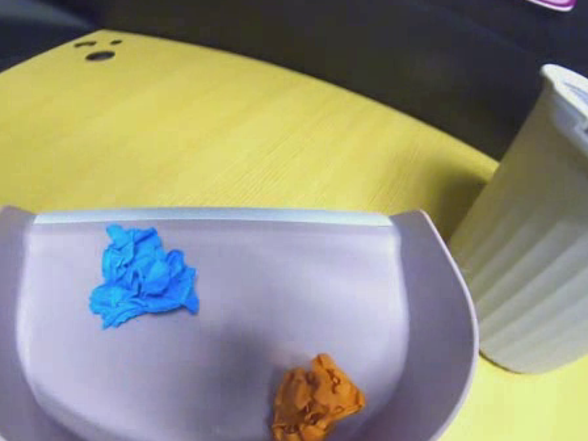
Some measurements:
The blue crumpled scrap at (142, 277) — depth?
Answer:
6.9in
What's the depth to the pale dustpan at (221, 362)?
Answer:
6.3in
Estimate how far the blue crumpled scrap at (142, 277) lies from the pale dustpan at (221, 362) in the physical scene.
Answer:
2.2in
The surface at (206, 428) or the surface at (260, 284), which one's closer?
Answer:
the surface at (206, 428)
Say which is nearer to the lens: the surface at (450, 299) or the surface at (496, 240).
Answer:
the surface at (450, 299)
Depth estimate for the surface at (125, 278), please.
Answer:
6.9in
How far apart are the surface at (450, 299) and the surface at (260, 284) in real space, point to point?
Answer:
3.3in
